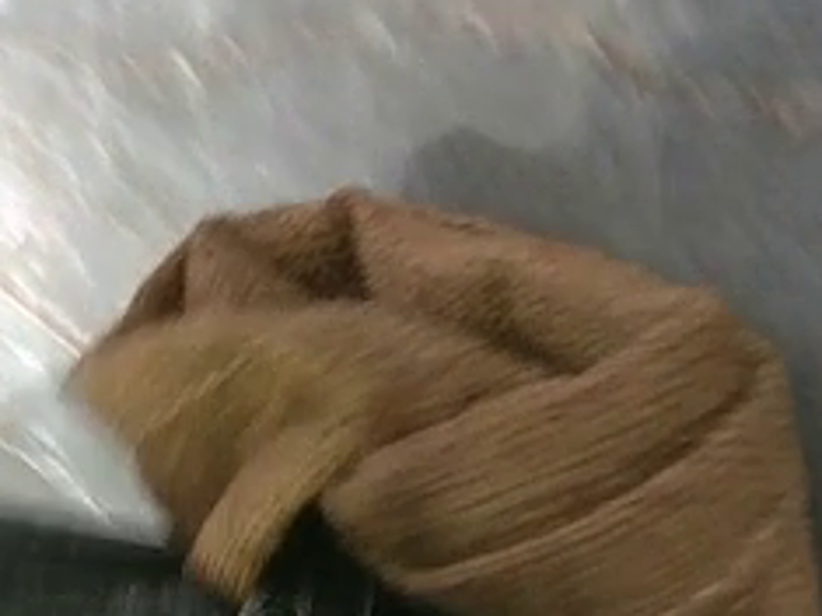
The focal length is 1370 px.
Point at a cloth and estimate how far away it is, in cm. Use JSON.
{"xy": [547, 439], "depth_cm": 10.7}
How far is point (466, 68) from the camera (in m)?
0.13
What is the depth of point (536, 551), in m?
0.10
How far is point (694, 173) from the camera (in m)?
0.11
